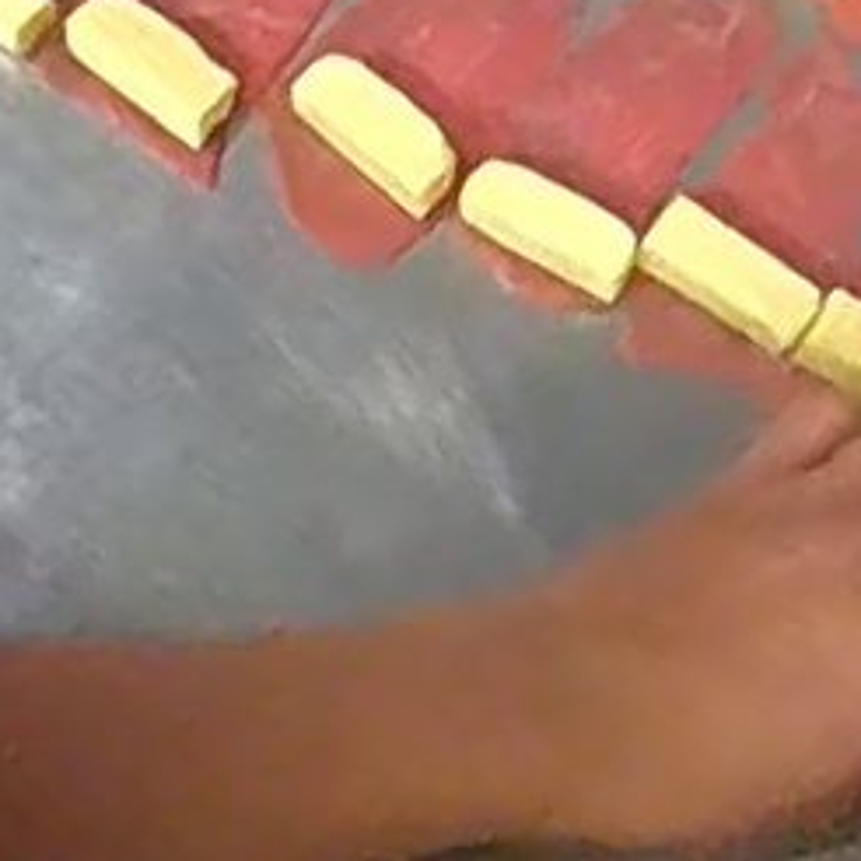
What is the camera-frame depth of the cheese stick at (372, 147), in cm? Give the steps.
Edge pixels: (306, 67), (448, 195)
Real span parallel to the image plane ~ 5.1 cm
Apparent span = sqrt((448 - 306)**2 + (195 - 67)**2) = 191 px
Focal length ~ 2030 px
Distance = focal length * real span / apparent span = 2030 * 5.1 / 191 = 54.2 cm
